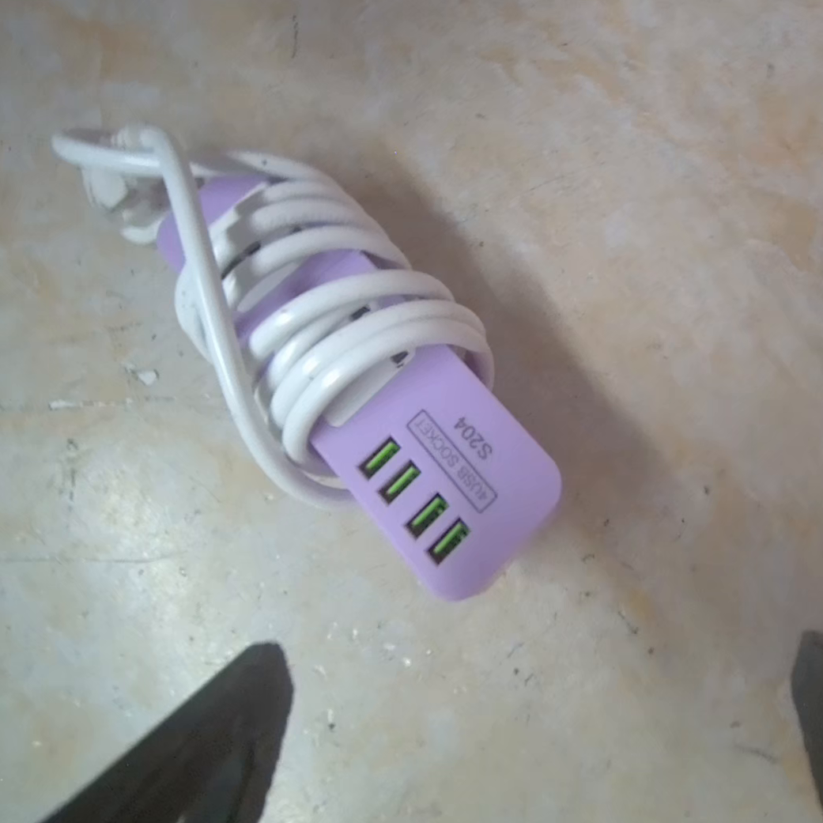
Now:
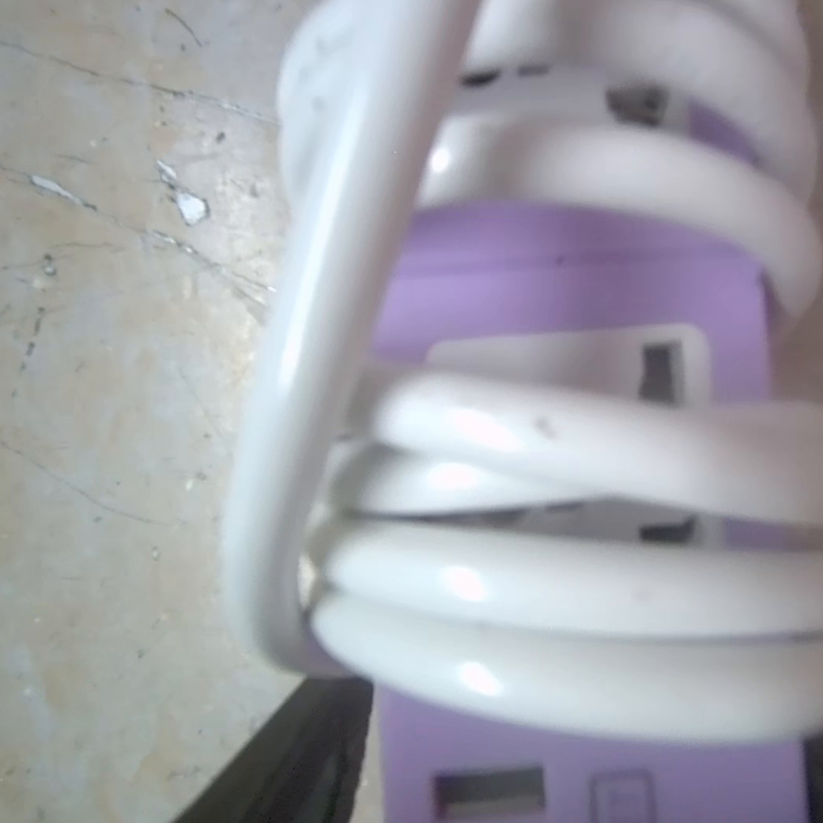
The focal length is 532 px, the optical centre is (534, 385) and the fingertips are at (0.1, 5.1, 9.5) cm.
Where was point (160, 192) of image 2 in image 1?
[128, 377]
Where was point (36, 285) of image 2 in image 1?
[67, 459]
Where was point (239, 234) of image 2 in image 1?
[179, 377]
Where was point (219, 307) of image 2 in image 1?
[181, 417]
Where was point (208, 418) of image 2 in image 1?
[191, 479]
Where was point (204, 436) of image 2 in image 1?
[192, 489]
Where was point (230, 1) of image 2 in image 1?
[139, 275]
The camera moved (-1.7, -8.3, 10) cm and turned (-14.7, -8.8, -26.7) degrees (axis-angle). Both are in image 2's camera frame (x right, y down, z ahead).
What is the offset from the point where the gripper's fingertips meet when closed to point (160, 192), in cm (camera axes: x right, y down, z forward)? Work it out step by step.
In image 1: (128, 377)
Lens distortion: small
Corrected for the turn = (128, 377) rotated by (14.7, 8.8, 26.7) degrees = (292, 85)
Disparity in x = 292 - 160 = 132 px
Pixels from centre = 292 - 534 = -242 px
Depth = (focal length · move right - pixels from centre · move ahead) / disparity = (532 · (-1.7) - (-242) · 10) / 132 = (-904.4 - (-2420)) / 132 = 1515.6 / 132 = 11.5 cm
Right of the camera ≈ -8.1 cm
Down from the camera ≈ -3.9 cm
Offset = (right, down, depth) - fingertips = (-8.1, -3.9, 11.5) - (0.1, 5.1, 9.5) = (-8.2, -9.0, 2.0) cm
Would closing now pinch that exact spot? no
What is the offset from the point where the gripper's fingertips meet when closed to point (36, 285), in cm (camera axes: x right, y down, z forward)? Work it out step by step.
In image 1: (67, 459)
Lens distortion: small
Corrected for the turn = (67, 459) rotated by (14.7, 8.8, 26.7) degrees = (222, 140)
Disparity in x = 222 - 36 = 186 px
Pixels from centre = 222 - 534 = -312 px
Depth = (focal length · move right - pixels from centre · move ahead) / disparity = (532 · (-1.7) - (-312) · 10) / 186 = (-904.4 - (-3120)) / 186 = 2215.6 / 186 = 11.9 cm
Right of the camera = (x - centre x) · depth / focal length = (36 - 534) · 11.9 / 532 = -11.1 cm
Down from the camera = (y - centre y) · depth / focal length = (285 - 385) · 11.9 / 532 = -2.2 cm
Offset = (right, down, depth) - fingertips = (-11.1, -2.2, 11.9) - (0.1, 5.1, 9.5) = (-11.2, -7.3, 2.4) cm
Would closing now pinch that exact spot? no
